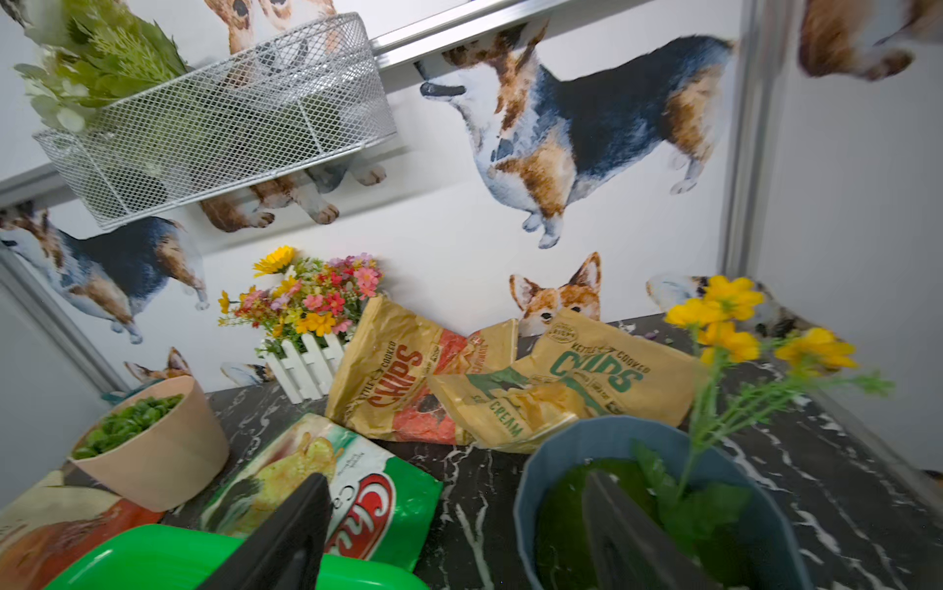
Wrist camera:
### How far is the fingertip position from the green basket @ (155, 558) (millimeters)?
374 millimeters

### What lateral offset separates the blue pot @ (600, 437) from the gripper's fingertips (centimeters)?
10.5 centimeters right

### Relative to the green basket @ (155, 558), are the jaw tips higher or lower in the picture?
higher

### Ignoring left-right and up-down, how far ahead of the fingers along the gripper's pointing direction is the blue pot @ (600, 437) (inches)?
4.5 inches

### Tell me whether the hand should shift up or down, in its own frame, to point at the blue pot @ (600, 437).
down

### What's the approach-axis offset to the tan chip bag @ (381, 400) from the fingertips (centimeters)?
31.6 centimeters

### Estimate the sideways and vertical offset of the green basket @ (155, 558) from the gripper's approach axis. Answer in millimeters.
271 millimeters left, 236 millimeters down

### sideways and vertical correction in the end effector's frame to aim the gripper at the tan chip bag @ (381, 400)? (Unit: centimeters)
11.7 centimeters left, 25.9 centimeters down

